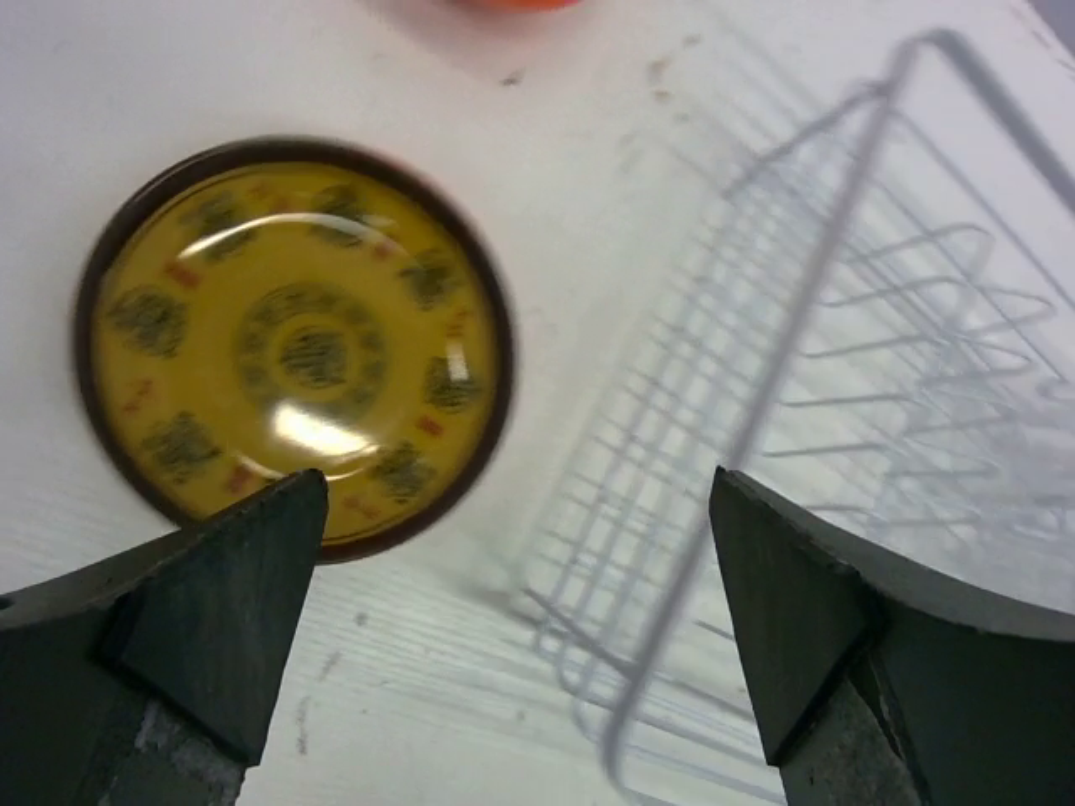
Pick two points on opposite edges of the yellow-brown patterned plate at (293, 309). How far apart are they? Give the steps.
True span ≈ 15.0 cm
Edge pixels: (83, 287), (507, 398)
Span in the image = √((507 − 83)² + (398 − 287)²) = 438 px
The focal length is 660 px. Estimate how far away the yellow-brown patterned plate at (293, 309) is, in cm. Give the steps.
Distance = focal length × true span / span in the image = 660 × 15.0 / 438 = 22.6 cm
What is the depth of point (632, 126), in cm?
32.4
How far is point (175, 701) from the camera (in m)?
0.088
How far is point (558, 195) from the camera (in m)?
0.307
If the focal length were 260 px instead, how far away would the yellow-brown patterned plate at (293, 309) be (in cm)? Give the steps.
Distance = focal length × true span / span in the image = 260 × 15.0 / 438 = 8.9 cm
